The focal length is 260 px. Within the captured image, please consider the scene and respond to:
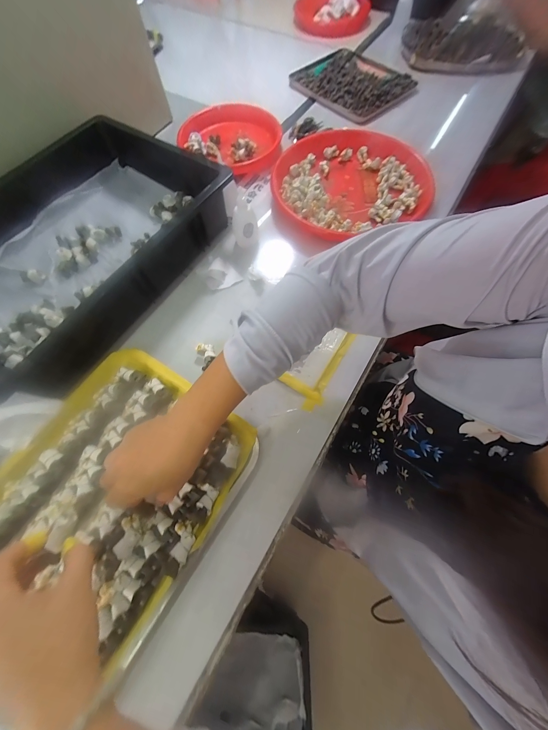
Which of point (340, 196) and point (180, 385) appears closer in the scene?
point (180, 385)

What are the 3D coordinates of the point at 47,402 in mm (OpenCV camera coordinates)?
(-280, 47, 321)

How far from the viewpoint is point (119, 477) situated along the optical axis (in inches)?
9.59

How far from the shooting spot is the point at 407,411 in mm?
296

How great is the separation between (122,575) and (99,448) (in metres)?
0.143

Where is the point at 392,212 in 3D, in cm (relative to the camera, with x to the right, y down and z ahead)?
(21.2, -27.2, 46.3)

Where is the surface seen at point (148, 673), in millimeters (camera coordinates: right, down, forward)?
(-138, 339, 286)

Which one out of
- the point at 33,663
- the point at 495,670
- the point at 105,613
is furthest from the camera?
the point at 105,613

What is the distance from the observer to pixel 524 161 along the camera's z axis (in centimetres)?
94.9

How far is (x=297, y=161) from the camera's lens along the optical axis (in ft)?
1.843

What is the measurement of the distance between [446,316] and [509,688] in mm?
224

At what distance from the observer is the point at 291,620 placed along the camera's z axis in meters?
0.832

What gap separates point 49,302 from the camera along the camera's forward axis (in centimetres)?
42.5

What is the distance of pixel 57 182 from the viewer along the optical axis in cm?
49.6

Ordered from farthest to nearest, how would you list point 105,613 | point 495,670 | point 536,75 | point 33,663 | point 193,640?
point 536,75
point 193,640
point 105,613
point 33,663
point 495,670

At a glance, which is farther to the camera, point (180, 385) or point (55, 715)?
point (180, 385)

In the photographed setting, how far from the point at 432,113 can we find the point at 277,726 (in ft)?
5.957

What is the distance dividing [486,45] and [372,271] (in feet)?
3.045

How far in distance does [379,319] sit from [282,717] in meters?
1.117

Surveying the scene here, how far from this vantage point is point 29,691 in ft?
0.510

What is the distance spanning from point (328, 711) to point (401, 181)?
136.7 centimetres

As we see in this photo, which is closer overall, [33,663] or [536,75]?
[33,663]

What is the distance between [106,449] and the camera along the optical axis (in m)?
0.328
